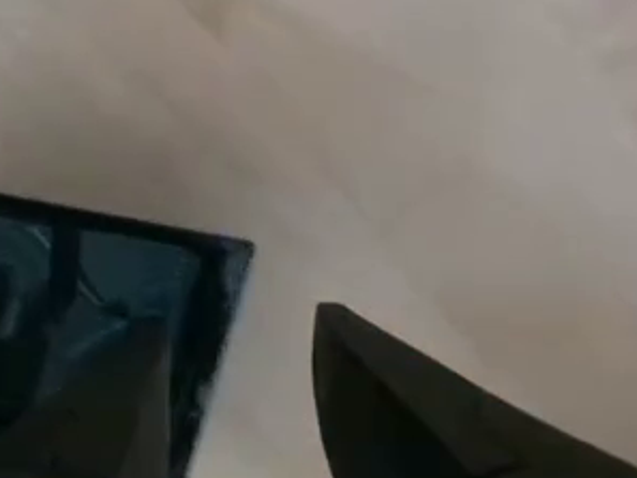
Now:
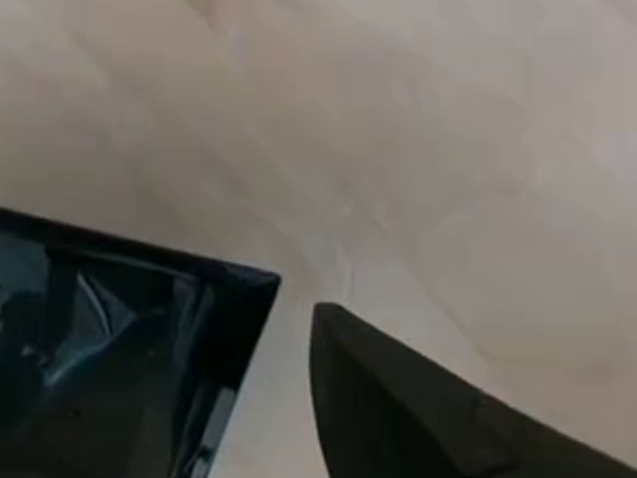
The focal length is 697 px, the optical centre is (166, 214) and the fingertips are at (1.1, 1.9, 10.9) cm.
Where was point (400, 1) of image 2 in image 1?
[369, 9]
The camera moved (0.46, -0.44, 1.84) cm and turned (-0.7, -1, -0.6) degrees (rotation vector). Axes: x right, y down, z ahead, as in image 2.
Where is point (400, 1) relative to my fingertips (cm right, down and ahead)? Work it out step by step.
Same point in image 1: (369, 9)
Lens distortion: small, but the shift is too small to rely on once the turn is undone
Depth by eye ≈ 10.5 cm
Right of the camera = (x - centre x) · depth / focal length = (400 - 166) · 10.5 / 697 = 3.5 cm
Down from the camera = (y - centre y) · depth / focal length = (1 - 214) · 10.5 / 697 = -3.2 cm
From the fingertips = (right, down, depth) - fingertips = (3.5, -3.2, 10.5) - (1.1, 1.9, 10.9) = (2.4, -5.1, -0.4) cm
Between the fingers? no
